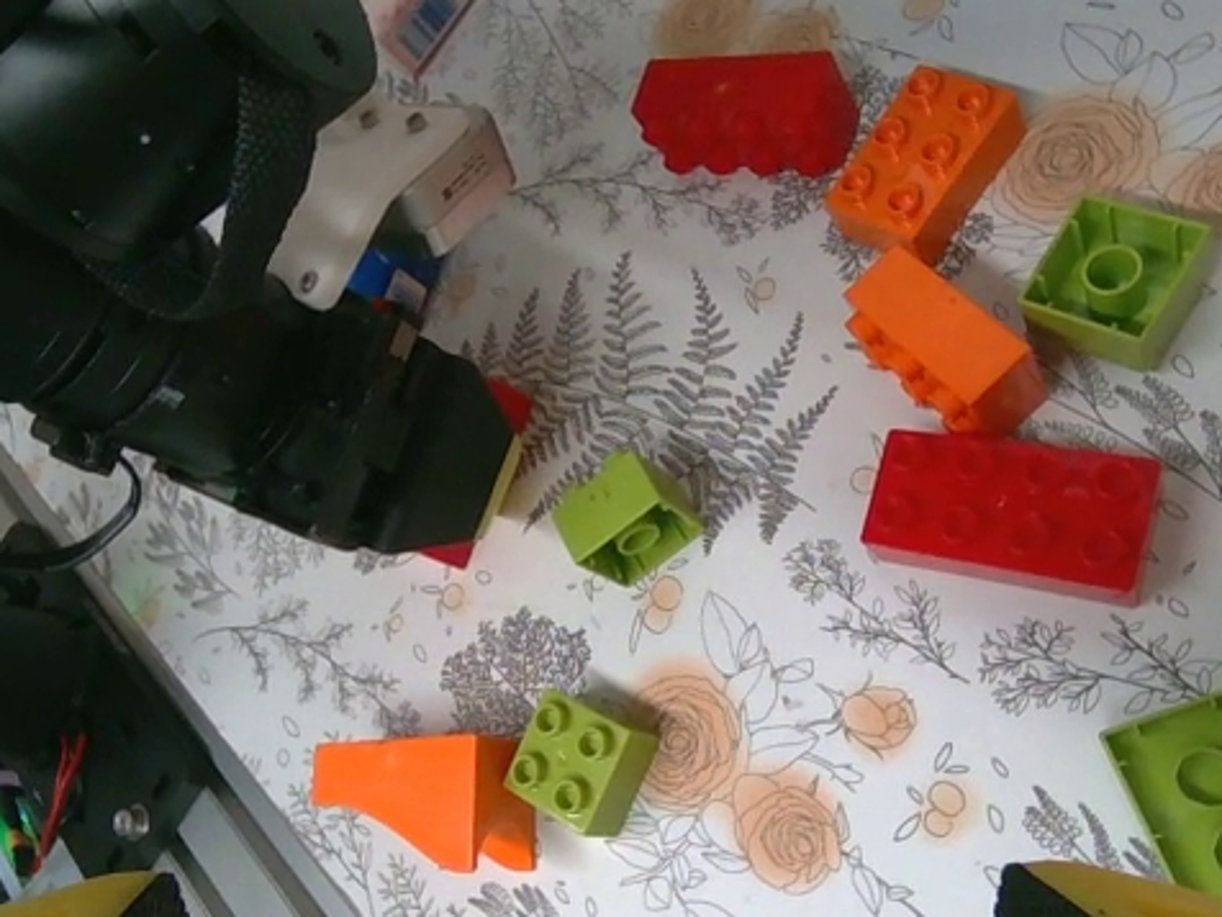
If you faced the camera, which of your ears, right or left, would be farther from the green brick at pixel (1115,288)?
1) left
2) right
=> 2
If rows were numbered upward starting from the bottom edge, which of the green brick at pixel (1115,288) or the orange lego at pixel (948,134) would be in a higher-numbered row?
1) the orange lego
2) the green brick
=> 1
